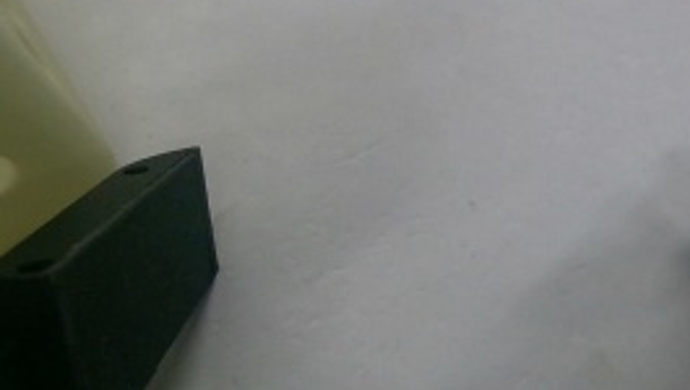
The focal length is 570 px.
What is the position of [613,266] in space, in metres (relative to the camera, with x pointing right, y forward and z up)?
(0.047, 0.094, -0.013)

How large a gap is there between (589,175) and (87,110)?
9.9 cm

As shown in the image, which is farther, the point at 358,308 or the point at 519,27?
the point at 519,27

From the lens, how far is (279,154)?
111mm

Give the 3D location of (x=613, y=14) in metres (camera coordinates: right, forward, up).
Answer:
(0.059, 0.117, 0.040)

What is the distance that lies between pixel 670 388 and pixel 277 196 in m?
0.07

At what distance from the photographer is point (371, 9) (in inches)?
4.85

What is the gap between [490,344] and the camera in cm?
9.2

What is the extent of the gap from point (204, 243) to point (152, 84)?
4.3 cm

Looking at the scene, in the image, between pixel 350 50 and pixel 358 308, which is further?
pixel 350 50

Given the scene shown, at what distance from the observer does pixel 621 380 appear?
0.284 feet

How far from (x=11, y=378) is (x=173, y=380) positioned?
0.03 m

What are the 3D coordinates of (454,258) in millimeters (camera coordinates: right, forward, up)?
(19, 98, -11)

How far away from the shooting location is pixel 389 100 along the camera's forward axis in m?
0.11

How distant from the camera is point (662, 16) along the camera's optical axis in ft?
0.38

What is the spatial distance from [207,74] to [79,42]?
1.14 inches

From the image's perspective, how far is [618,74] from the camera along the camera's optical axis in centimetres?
11.0

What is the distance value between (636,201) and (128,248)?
3.31 inches

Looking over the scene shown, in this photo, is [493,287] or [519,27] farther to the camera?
[519,27]

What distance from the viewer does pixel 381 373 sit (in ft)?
0.30

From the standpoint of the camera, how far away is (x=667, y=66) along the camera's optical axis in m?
0.11
